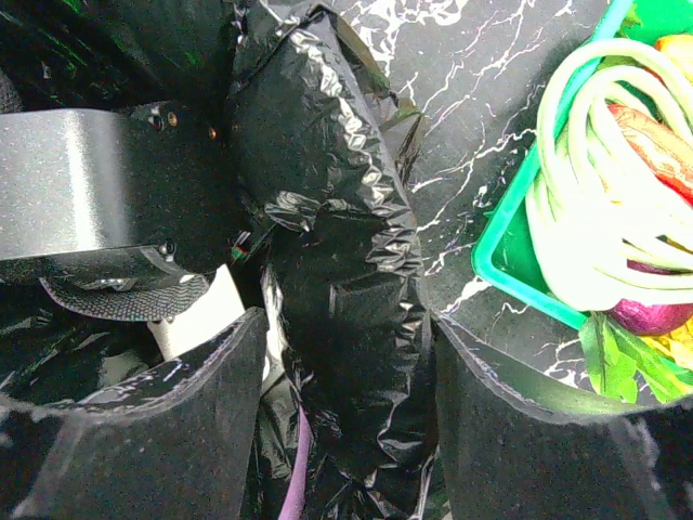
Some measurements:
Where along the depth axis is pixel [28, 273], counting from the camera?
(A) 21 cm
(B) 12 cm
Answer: B
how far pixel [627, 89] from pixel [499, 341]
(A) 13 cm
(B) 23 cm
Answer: B
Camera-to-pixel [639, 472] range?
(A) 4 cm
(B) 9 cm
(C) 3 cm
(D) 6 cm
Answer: A
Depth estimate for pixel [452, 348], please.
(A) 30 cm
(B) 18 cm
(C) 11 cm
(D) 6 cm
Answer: C
